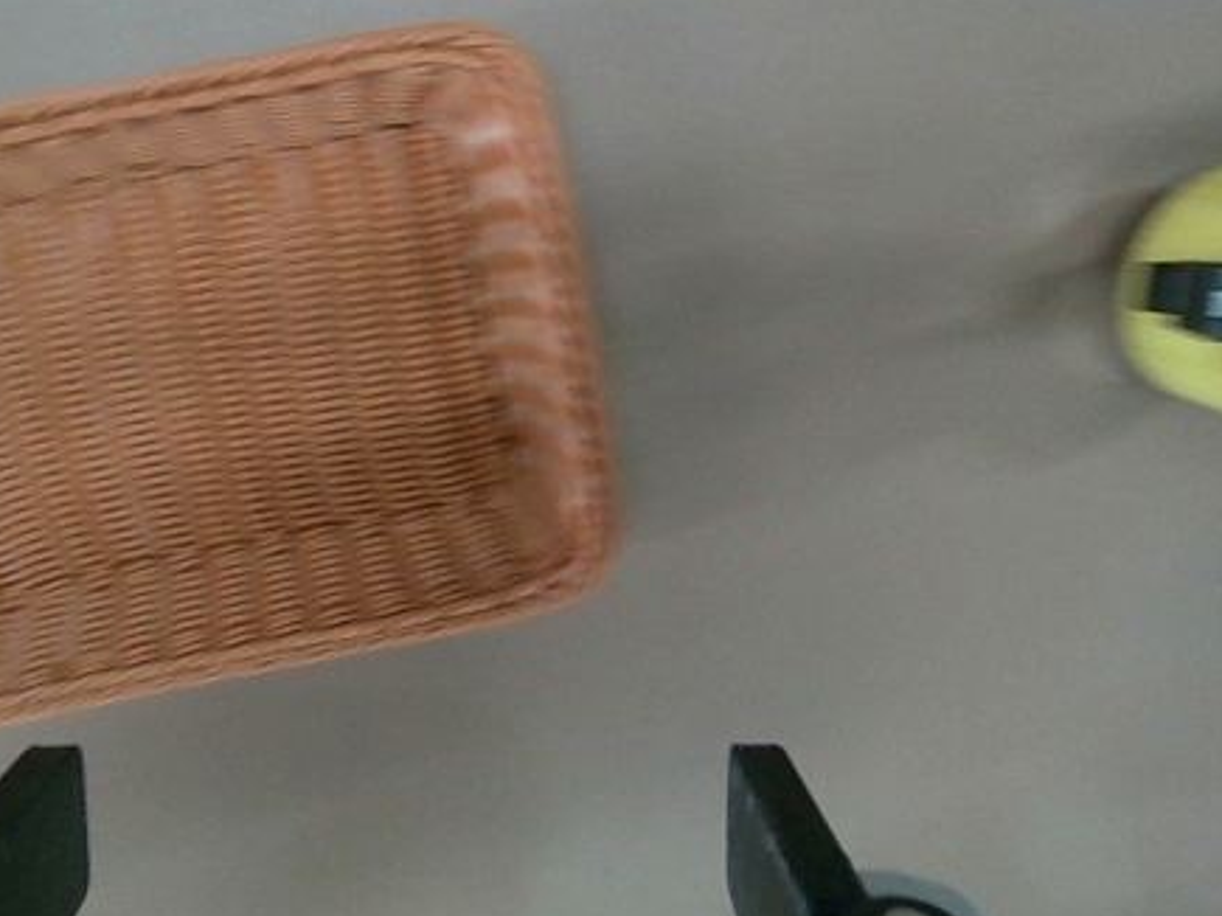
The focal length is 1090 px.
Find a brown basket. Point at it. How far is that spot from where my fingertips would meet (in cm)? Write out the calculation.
Where the fingertips would meet: pixel (409, 769), depth: about 16.4 cm
Brown basket: pixel (172, 380), depth: about 47.9 cm
Forward = object depth - fingertip depth = 47.9 - 16.4 = 31.5 cm
Right of the fingertips: about -12.4 cm
Down from the fingertips: about -5.2 cm
Straight-line distance = sqrt(forward^2 + right^2 + down^2) = sqrt(31.5^2 + (-12.4)^2 + (-5.2)^2) = 34.2 cm
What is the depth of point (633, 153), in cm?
47.9
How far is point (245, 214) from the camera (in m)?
0.464
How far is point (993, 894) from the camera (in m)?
0.599
